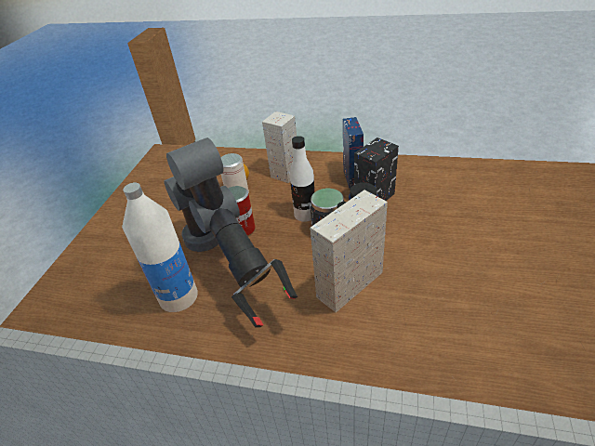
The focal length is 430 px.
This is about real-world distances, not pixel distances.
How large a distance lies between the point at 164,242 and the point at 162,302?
6.86 inches

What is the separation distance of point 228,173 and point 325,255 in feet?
1.52

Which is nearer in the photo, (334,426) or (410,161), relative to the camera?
(334,426)

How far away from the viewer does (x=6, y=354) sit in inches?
18.01

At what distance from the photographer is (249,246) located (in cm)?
86.3

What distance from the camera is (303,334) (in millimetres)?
871

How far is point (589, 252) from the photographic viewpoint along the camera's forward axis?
96.7 cm

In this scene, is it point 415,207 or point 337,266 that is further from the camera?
point 415,207

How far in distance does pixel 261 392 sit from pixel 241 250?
18.98 inches

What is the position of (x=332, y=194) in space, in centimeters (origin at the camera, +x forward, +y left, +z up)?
(103.7, -8.5, 6.9)

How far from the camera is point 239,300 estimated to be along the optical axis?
842 mm

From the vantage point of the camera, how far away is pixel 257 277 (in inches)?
33.45

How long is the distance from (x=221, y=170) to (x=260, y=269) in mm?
211

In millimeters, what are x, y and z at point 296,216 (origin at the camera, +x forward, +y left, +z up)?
(1131, 4, 18)

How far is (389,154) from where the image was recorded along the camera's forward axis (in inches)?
41.82

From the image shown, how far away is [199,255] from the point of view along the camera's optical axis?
3.497 feet

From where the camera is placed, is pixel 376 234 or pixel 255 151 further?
pixel 255 151

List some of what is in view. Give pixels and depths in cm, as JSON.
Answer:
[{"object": "box", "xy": [280, 144], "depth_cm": 118.0}, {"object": "can", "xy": [233, 171], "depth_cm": 114.9}, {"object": "bottle", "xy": [301, 180], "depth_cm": 103.9}]
